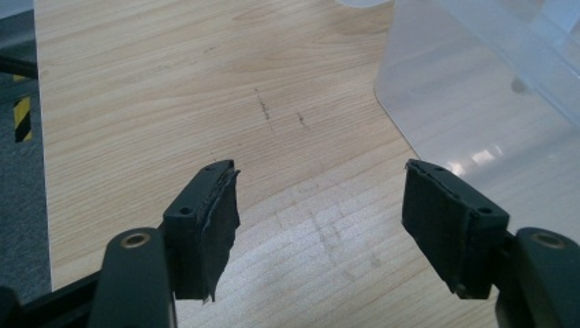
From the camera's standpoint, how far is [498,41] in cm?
10.2

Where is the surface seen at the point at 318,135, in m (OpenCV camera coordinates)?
(0.019, -0.018, 0.196)

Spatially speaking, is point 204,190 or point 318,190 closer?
point 204,190

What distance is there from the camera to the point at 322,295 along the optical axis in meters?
0.15

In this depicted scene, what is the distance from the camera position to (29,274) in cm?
74.2

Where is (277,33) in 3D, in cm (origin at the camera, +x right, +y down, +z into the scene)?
(-1.0, -10.6, 24.1)

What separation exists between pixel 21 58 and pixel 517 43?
149.1 centimetres

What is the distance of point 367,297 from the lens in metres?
0.15

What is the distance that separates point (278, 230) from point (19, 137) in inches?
44.82

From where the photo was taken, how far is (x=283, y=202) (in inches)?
6.92

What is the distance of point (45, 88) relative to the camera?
22.5 cm

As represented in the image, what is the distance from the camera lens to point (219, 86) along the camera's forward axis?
219 mm

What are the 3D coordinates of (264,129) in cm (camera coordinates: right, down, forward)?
(-1.7, -2.3, 20.0)

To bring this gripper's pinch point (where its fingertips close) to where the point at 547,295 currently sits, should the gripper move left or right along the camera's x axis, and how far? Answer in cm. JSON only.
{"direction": "right", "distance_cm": 3.3}

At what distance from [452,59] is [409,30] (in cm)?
3.1

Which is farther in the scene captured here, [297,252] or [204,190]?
[297,252]

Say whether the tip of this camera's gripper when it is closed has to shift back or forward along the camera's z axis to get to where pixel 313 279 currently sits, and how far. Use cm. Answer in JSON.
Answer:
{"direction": "forward", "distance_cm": 4.3}

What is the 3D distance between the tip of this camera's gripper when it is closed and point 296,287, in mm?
72

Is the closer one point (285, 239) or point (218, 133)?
point (285, 239)

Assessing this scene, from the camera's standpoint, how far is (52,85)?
0.739 feet

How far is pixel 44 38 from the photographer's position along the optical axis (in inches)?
9.82

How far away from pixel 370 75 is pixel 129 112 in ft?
0.58

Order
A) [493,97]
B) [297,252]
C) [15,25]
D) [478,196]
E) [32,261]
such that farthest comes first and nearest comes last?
[15,25] > [32,261] > [297,252] > [493,97] > [478,196]

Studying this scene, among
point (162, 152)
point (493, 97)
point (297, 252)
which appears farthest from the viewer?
point (162, 152)

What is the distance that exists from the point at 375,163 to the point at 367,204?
28mm

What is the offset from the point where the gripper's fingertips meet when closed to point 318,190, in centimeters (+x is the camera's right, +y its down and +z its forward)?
(0.7, 1.0, 6.6)

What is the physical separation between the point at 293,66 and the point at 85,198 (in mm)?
166
